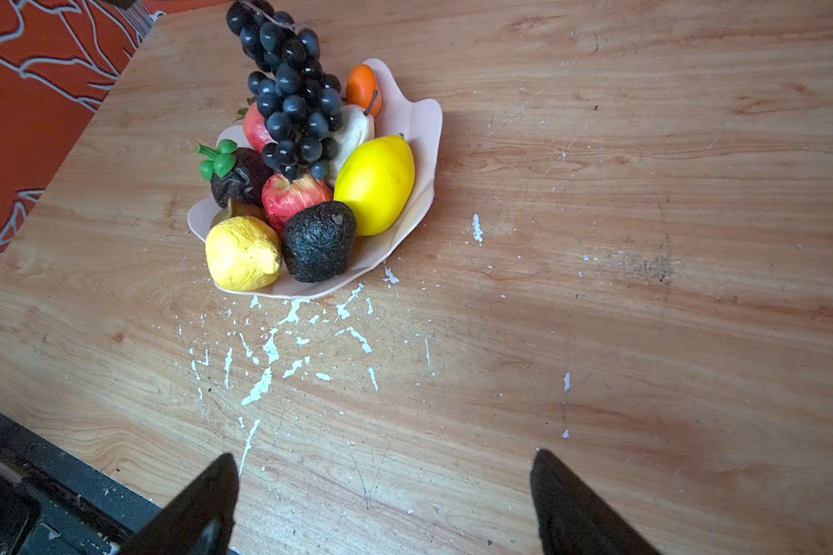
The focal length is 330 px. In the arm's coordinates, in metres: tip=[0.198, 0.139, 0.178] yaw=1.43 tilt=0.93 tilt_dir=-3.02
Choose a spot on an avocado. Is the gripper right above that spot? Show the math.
Avocado: at (319, 241)
Spot straight below the gripper: (456, 446)
Gap right in the image ≈ -0.078 m
Gap up in the image ≈ 0.131 m
Image right, in the arm's axes = (cos(yaw), sin(yaw)) = (cos(1.43), sin(1.43)) = (0.140, 0.990)
Image up, in the arm's axes = (-sin(yaw), cos(yaw)) = (-0.990, 0.140)
Move = gap right × image right + gap up × image up = -0.078 × (0.140, 0.990) + 0.131 × (-0.990, 0.140) = (-0.141, -0.059) m
Goal = tip + move = (0.198, 0.139) + (-0.141, -0.059) = (0.057, 0.080) m
Length of the move = √((-0.141)² + (-0.059)²) = 0.153 m
Lined up (within 0.02 m)? 0.153 ≥ 0.02, so no
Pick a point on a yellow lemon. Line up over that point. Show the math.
Yellow lemon: at (373, 184)
Spot straight below the gripper: (456, 446)
Gap right in the image ≈ -0.040 m
Gap up in the image ≈ 0.182 m
Image right, in the arm's axes = (cos(yaw), sin(yaw)) = (cos(1.43), sin(1.43)) = (0.140, 0.990)
Image up, in the arm's axes = (-sin(yaw), cos(yaw)) = (-0.990, 0.140)
Move = gap right × image right + gap up × image up = -0.040 × (0.140, 0.990) + 0.182 × (-0.990, 0.140) = (-0.186, -0.014) m
Goal = tip + move = (0.198, 0.139) + (-0.186, -0.014) = (0.012, 0.125) m
Length of the move = √((-0.186)² + (-0.014)²) = 0.187 m
Already lined up (within 0.02 m)? 0.187 ≥ 0.02, so no
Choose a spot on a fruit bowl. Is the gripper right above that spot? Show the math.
Fruit bowl: at (427, 118)
Spot straight below the gripper: (456, 446)
Gap right in the image ≈ 0.005 m, ignoring height (the point only appears left of the landing spot because of the viewpoint)
Gap up in the image ≈ 0.248 m
Image right, in the arm's axes = (cos(yaw), sin(yaw)) = (cos(1.43), sin(1.43)) = (0.140, 0.990)
Image up, in the arm's axes = (-sin(yaw), cos(yaw)) = (-0.990, 0.140)
Move = gap right × image right + gap up × image up = 0.005 × (0.140, 0.990) + 0.248 × (-0.990, 0.140) = (-0.245, 0.040) m
Goal = tip + move = (0.198, 0.139) + (-0.245, 0.040) = (-0.047, 0.179) m
Length of the move = √((-0.245)² + 0.040²) = 0.248 m
Lined up (within 0.02 m)? 0.248 ≥ 0.02, so no
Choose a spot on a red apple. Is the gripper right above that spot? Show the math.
Red apple: at (293, 196)
Spot straight below the gripper: (456, 446)
Gap right in the image ≈ -0.112 m
Gap up in the image ≈ 0.186 m
Image right, in the arm's axes = (cos(yaw), sin(yaw)) = (cos(1.43), sin(1.43)) = (0.140, 0.990)
Image up, in the arm's axes = (-sin(yaw), cos(yaw)) = (-0.990, 0.140)
Move = gap right × image right + gap up × image up = -0.112 × (0.140, 0.990) + 0.186 × (-0.990, 0.140) = (-0.200, -0.085) m
Goal = tip + move = (0.198, 0.139) + (-0.200, -0.085) = (-0.002, 0.054) m
Length of the move = √((-0.200)² + (-0.085)²) = 0.217 m
Lined up (within 0.02 m)? 0.217 ≥ 0.02, so no
